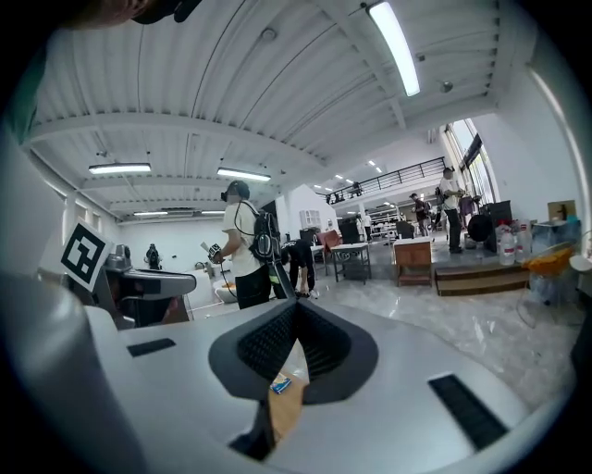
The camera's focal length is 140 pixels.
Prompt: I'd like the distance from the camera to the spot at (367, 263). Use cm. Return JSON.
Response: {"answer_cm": 286.6}

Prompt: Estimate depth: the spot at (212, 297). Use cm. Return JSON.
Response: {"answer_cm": 268.1}

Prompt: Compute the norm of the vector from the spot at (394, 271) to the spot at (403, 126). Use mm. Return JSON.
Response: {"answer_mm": 2774}

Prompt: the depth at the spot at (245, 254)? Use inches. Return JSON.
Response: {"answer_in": 42.5}

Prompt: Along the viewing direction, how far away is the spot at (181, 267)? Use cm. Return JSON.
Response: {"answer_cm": 432.9}

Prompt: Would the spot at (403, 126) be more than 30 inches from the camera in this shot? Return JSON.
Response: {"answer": true}

